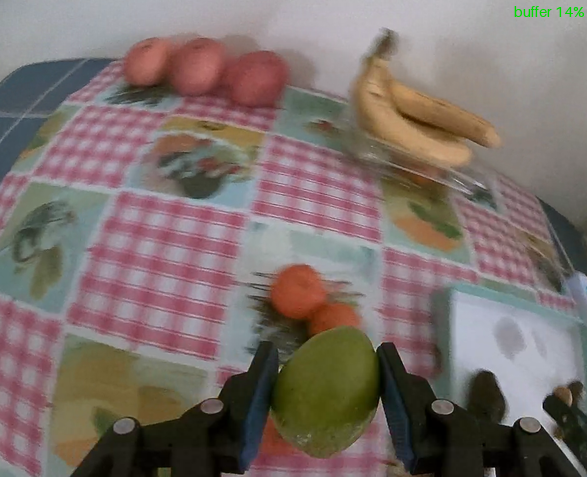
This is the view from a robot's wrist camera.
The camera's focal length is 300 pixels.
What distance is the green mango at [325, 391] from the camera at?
approx. 8.7 cm
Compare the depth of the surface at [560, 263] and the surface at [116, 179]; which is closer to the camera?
the surface at [116, 179]
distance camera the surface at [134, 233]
approx. 22.0 cm
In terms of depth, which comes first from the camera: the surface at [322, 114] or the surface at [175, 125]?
the surface at [175, 125]
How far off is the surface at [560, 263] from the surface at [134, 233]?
approx. 61.0 cm
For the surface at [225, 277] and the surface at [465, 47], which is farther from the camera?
the surface at [465, 47]
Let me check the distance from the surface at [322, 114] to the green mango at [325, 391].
approx. 36.0 cm
